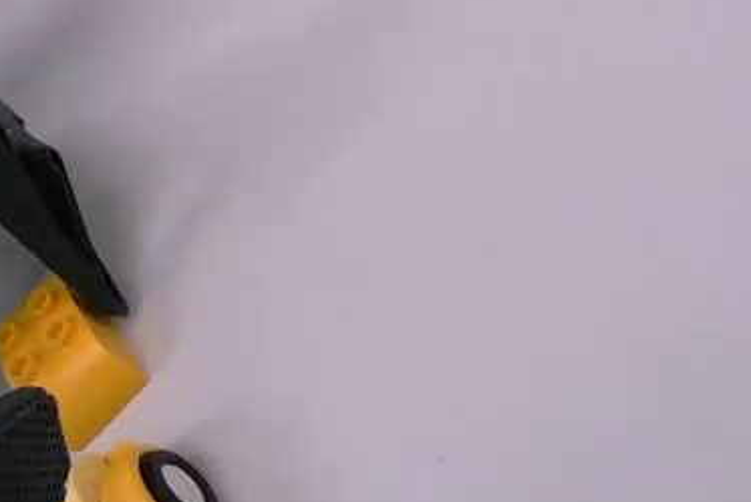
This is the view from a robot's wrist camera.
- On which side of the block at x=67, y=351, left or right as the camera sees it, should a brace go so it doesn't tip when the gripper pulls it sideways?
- Right.
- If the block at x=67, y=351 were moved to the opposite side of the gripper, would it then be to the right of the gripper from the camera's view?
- Yes.
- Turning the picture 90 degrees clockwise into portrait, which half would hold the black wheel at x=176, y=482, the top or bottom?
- Top.
